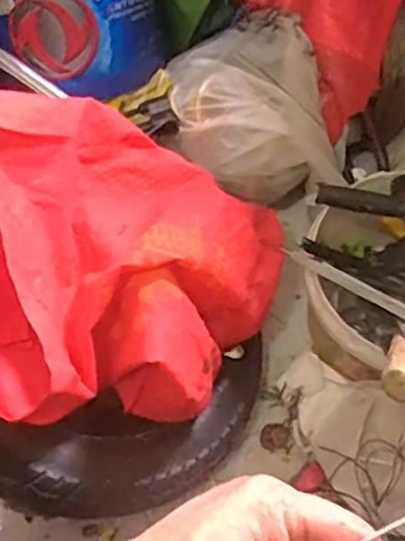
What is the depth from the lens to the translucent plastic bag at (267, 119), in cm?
90.8
